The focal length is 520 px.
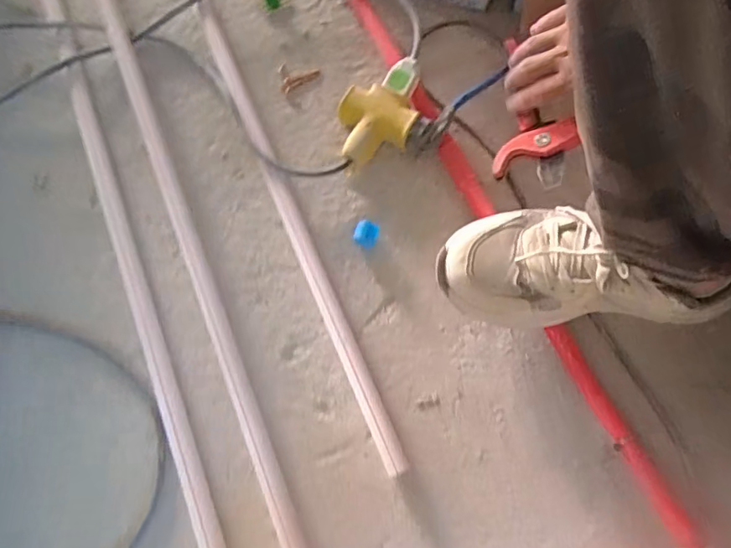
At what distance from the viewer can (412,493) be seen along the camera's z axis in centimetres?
46.1

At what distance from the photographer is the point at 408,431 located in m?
0.48

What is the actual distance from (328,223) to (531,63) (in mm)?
268

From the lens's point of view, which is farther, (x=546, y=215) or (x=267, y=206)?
(x=267, y=206)

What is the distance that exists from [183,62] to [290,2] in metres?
0.16

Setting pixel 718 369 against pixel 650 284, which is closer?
pixel 650 284

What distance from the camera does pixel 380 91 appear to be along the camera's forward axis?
57.3 centimetres

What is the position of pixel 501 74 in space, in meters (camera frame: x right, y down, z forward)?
(0.157, -0.230, 0.600)

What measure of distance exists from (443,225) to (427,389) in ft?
0.57

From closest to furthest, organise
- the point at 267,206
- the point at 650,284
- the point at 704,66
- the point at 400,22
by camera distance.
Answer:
1. the point at 704,66
2. the point at 650,284
3. the point at 267,206
4. the point at 400,22

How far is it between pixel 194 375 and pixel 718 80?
450mm

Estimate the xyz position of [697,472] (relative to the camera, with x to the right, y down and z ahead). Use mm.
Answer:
(312, 186, 488)

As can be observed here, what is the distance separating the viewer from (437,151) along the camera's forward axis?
1.911ft

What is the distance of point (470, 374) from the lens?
0.50 m

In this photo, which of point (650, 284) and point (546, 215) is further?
point (546, 215)

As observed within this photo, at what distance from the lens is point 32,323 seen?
501mm

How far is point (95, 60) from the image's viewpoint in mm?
612

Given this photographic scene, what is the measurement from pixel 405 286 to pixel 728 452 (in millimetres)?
341

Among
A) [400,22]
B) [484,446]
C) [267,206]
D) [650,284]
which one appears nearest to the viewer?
[650,284]

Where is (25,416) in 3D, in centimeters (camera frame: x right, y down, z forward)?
(-31.8, 13.3, 48.7)

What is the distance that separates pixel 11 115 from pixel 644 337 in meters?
0.71

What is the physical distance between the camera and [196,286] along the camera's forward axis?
0.52 metres

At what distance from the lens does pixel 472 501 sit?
0.46 metres
